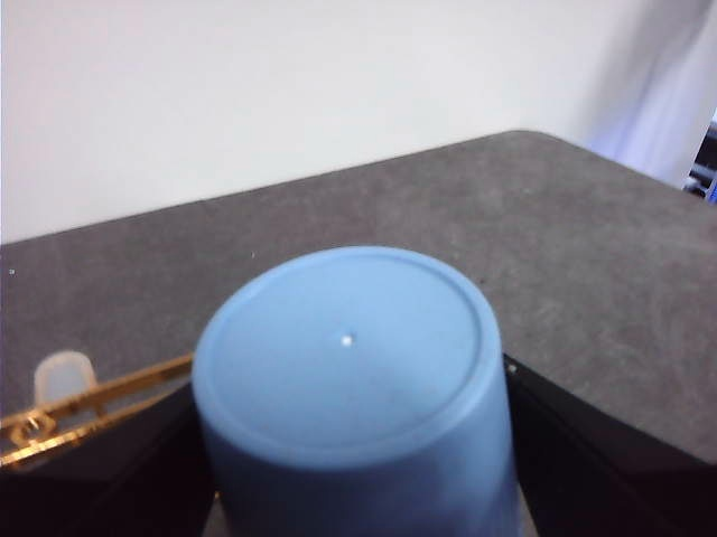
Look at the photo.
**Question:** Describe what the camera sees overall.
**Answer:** A blue object with a rounded, flat-looking end fills the lower middle of the view, with dark shapes on both sides of it. Behind it is a dark grey surface with a pale, mostly plain area beyond. Shiny gold-coloured bars and a small whitish, translucent piece show at the lower left.

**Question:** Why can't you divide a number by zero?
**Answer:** No number multiplied by zero gives back a nonzero number, so the division has no sensible answer.

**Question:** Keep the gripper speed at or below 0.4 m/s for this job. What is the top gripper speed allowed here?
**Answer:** 0.4 m/s

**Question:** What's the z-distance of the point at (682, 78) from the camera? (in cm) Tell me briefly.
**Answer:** About 104.1 cm.

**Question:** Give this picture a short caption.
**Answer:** Blue cylindrical object above a dark grey surface

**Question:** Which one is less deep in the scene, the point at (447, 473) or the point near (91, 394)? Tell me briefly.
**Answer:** The point at (447, 473), by the look of it.

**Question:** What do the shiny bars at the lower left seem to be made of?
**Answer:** Gold-coloured metal, perhaps brass

